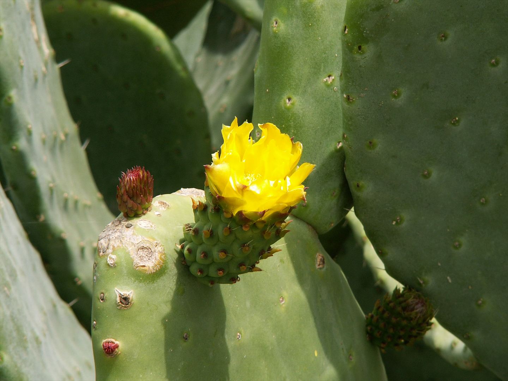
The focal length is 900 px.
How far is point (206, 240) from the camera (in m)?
0.465
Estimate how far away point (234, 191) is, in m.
0.437
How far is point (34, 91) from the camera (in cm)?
66.0
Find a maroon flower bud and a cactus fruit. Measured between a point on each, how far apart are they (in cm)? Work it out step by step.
Maroon flower bud: at (134, 191), depth ≈ 47.2 cm
Cactus fruit: at (243, 203), depth ≈ 44.1 cm
Offset across the image ≈ 5.8 cm
Depth offset = 47.2 − 44.1 = 3.1 cm
Distance = √(offset across the image² + depth offset²) = √(5.8² + 3.1²) = 6.6 cm
